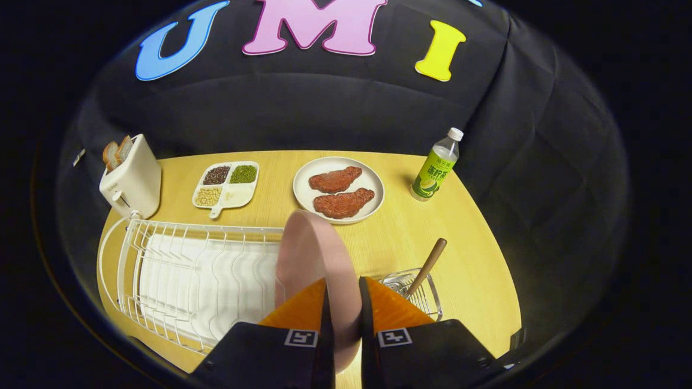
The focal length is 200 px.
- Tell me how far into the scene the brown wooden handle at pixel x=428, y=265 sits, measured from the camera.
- 21.2cm
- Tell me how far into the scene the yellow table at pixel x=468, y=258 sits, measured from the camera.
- 33.6cm
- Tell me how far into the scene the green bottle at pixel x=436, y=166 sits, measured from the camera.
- 36.5cm
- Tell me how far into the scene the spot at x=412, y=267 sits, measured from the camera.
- 31.8cm
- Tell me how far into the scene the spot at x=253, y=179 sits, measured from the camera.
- 41.2cm
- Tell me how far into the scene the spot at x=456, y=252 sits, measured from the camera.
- 34.5cm
